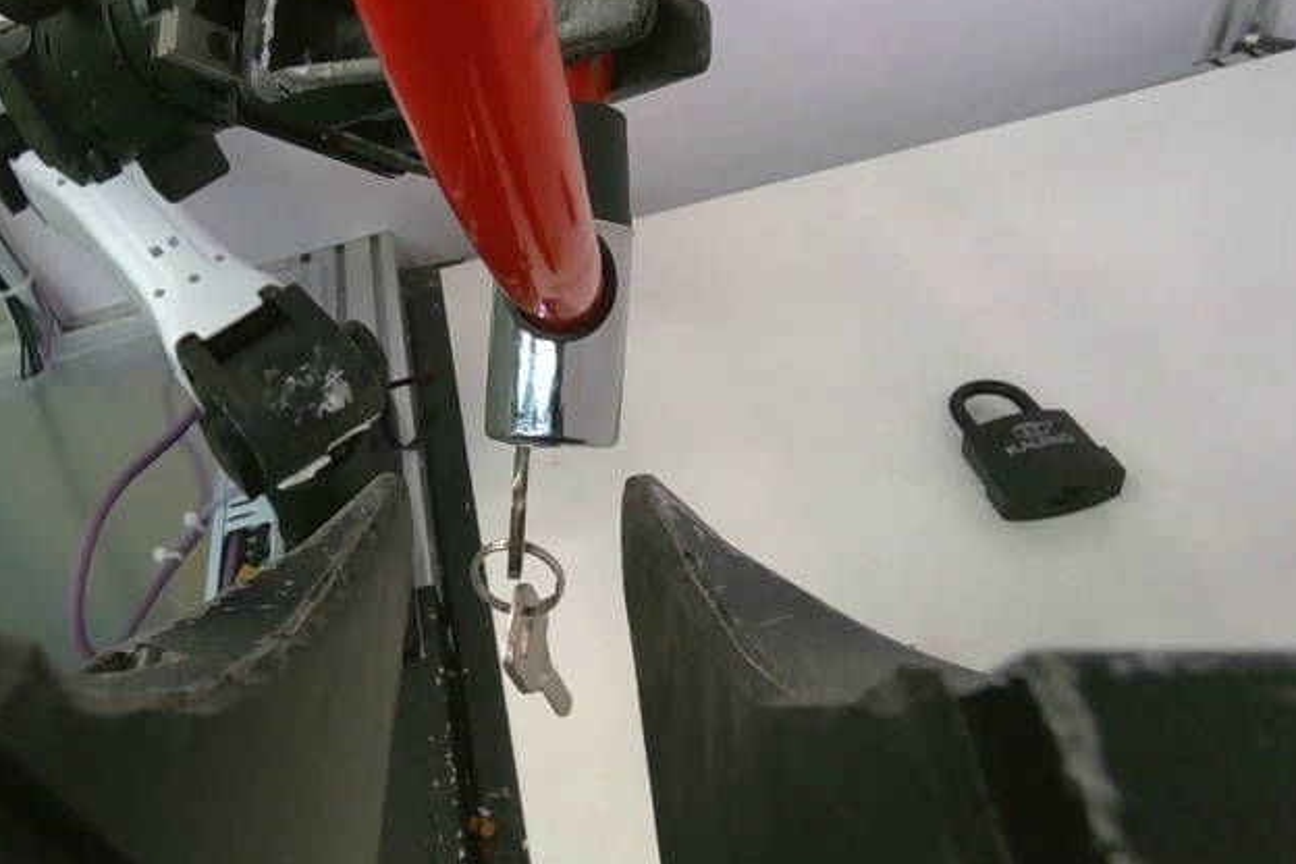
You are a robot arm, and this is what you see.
the black padlock seen at (1051, 474) real width:
5.5 centimeters
the black padlock seen at (1051, 474) camera distance:
41.1 centimeters
